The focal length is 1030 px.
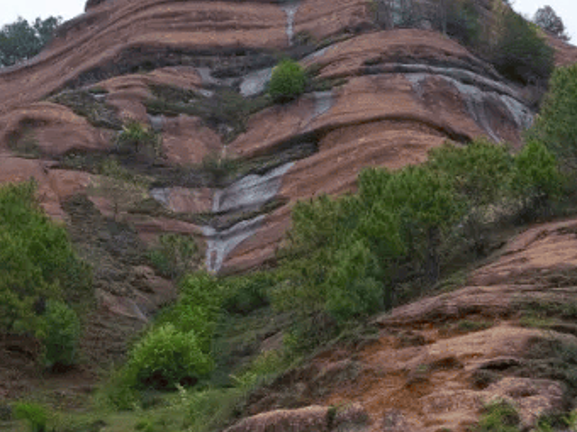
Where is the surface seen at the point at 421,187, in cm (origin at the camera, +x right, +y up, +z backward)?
(637, 132, -5253)

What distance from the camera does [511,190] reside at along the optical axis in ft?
193

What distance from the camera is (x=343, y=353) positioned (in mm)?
43061

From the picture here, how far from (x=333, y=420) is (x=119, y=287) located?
1672 inches

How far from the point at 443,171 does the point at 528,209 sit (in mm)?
5703

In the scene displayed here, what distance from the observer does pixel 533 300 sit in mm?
44260

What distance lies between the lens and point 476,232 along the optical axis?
5792 cm

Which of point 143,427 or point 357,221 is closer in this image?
point 143,427

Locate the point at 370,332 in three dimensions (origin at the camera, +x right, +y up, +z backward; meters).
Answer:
(3.34, -4.94, -43.81)

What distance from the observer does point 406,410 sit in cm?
3679

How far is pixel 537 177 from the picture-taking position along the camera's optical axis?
58.7m

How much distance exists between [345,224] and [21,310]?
784 inches

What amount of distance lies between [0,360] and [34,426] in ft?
39.1

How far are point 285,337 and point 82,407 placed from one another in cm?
1288

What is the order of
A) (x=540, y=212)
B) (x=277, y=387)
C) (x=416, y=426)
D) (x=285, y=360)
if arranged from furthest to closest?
(x=540, y=212)
(x=285, y=360)
(x=277, y=387)
(x=416, y=426)

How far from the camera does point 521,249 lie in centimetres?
5293

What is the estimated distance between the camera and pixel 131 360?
5963 cm

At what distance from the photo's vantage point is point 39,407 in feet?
167

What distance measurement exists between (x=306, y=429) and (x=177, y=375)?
23080 millimetres

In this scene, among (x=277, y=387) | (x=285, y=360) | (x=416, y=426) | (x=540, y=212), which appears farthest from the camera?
(x=540, y=212)

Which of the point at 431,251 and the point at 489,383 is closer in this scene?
the point at 489,383

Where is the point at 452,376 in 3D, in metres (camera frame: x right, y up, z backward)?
(5.83, -5.91, -38.39)

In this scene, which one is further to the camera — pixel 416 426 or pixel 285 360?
pixel 285 360
